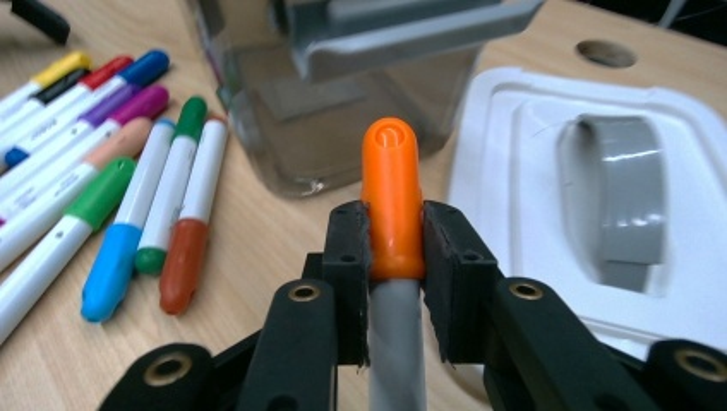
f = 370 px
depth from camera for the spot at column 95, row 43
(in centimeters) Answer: 32.9cm
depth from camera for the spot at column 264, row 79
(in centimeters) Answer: 14.2cm
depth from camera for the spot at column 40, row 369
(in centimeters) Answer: 15.6cm
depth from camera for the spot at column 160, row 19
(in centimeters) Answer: 35.9cm
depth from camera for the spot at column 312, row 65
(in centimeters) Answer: 11.4cm
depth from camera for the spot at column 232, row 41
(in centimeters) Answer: 12.4cm
